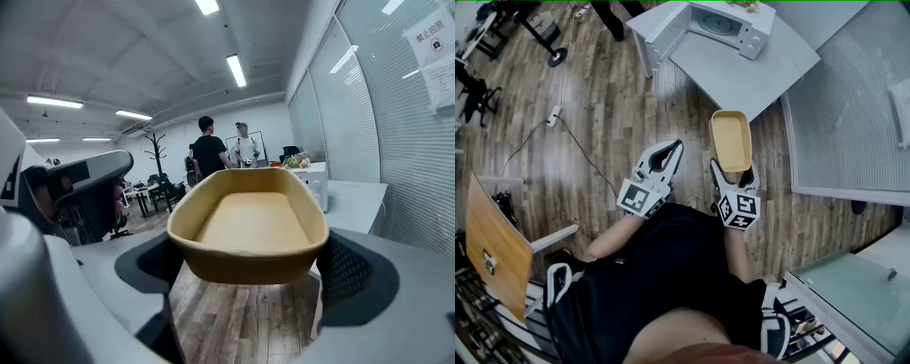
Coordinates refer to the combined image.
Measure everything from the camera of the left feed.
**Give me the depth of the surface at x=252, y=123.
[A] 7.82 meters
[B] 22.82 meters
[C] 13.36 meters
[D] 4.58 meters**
D

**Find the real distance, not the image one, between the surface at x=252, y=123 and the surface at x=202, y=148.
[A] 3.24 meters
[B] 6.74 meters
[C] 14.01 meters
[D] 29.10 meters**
A

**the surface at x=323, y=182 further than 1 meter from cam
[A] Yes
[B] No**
B

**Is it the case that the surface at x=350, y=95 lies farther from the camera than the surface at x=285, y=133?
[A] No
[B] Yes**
A

